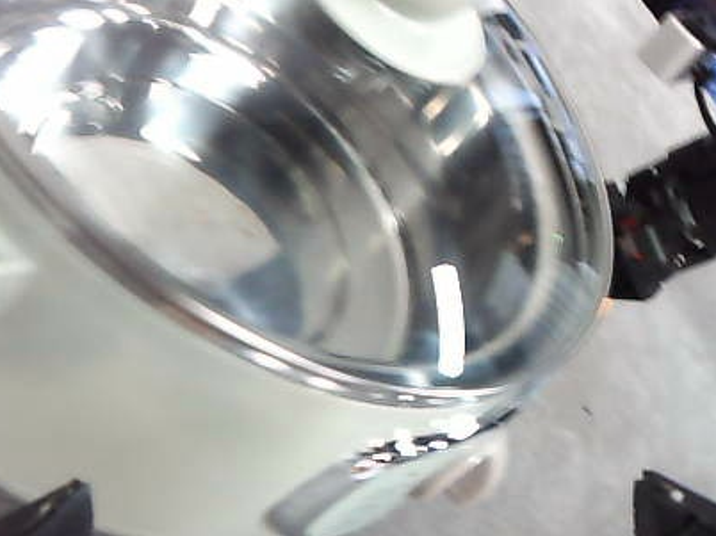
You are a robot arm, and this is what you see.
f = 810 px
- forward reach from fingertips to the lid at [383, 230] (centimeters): 25.4
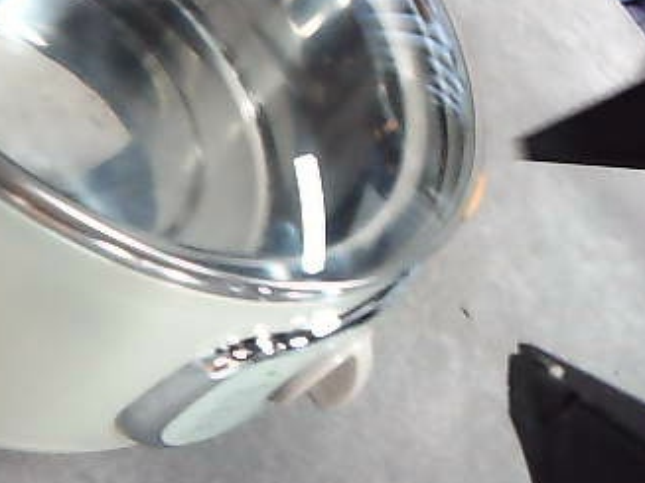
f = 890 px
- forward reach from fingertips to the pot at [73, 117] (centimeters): 26.9
